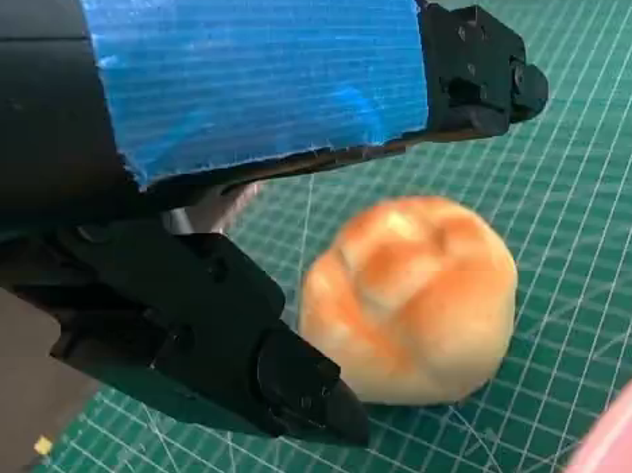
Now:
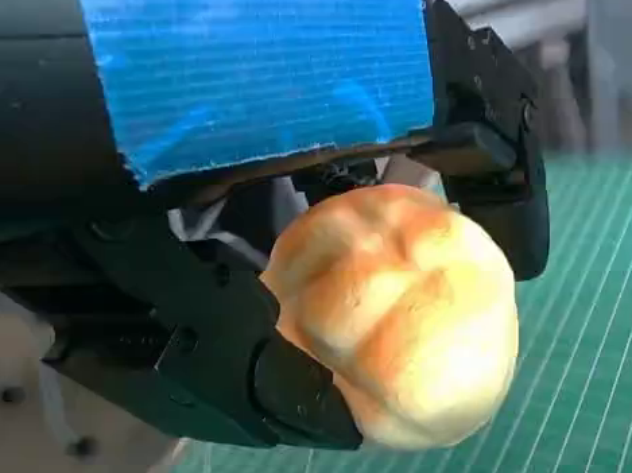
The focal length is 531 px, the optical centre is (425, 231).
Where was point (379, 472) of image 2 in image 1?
hidden
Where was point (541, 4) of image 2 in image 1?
out of view
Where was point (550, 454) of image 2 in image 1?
hidden
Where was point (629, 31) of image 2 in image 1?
out of view
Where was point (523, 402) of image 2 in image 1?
hidden
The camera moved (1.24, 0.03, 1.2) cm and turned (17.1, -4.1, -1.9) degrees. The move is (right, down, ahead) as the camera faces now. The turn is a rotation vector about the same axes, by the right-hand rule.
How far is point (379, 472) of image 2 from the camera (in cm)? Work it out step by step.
Same point in image 1: hidden, so can't triangulate
Estimated depth ≈ 19.4 cm
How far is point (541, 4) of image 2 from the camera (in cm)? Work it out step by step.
Same point in image 1: out of view, so can't triangulate
Estimated depth ≈ 83.8 cm
